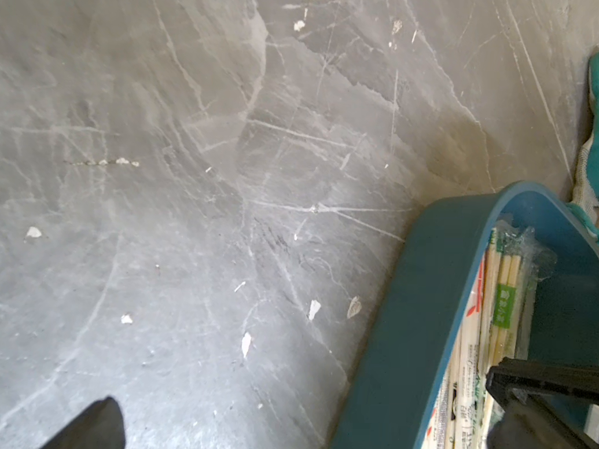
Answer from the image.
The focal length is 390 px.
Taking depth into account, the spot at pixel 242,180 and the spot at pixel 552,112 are 12.2 inches apart.
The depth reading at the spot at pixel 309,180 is 8.4 inches.
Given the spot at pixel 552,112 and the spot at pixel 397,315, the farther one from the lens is the spot at pixel 552,112.
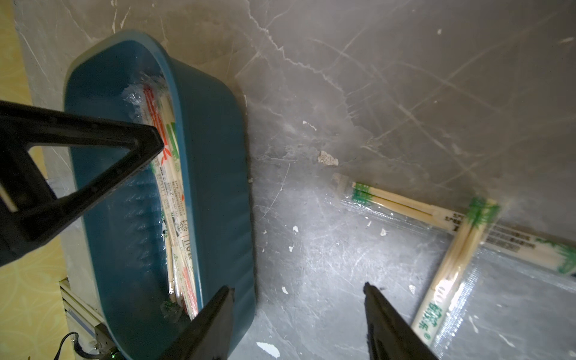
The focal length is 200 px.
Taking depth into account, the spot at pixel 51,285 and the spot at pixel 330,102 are 29.1 inches apart.
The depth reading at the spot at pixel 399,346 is 2.4 inches.
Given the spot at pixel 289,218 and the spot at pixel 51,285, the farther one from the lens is the spot at pixel 51,285.
